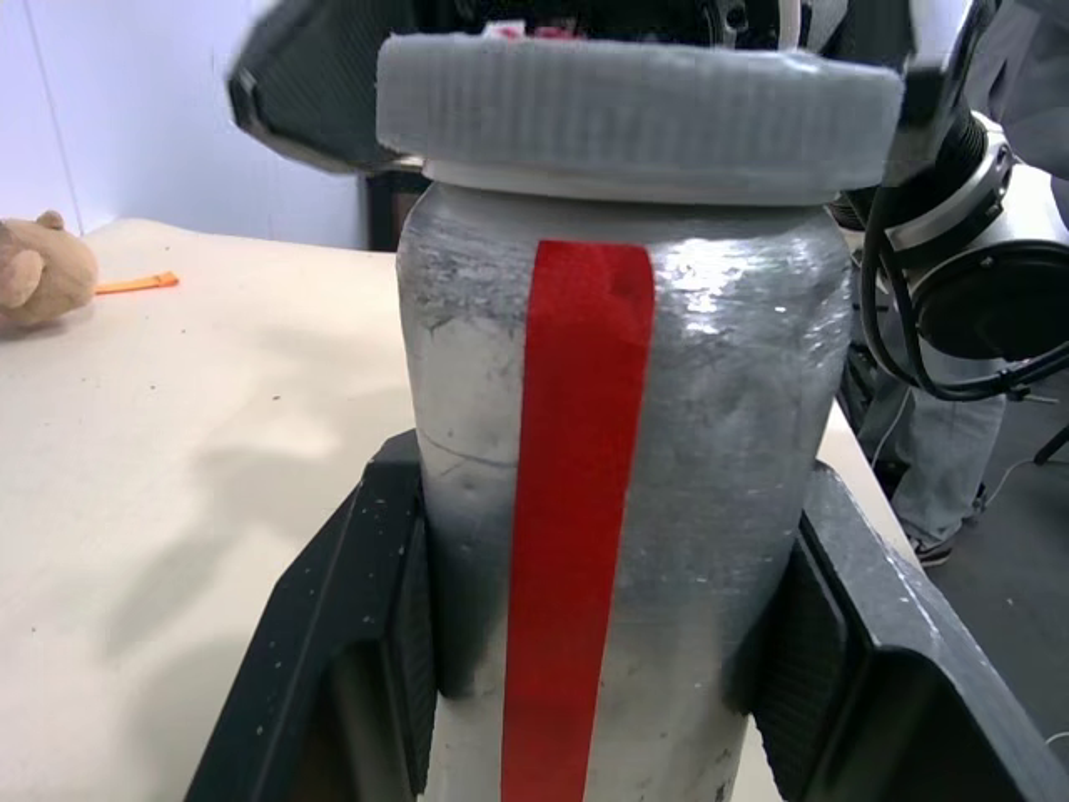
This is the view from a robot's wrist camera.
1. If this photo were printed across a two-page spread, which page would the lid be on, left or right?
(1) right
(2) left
(1) right
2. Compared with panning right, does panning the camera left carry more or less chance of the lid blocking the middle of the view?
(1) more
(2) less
(2) less
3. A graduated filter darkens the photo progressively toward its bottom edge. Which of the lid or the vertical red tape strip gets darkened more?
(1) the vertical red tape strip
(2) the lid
(1) the vertical red tape strip
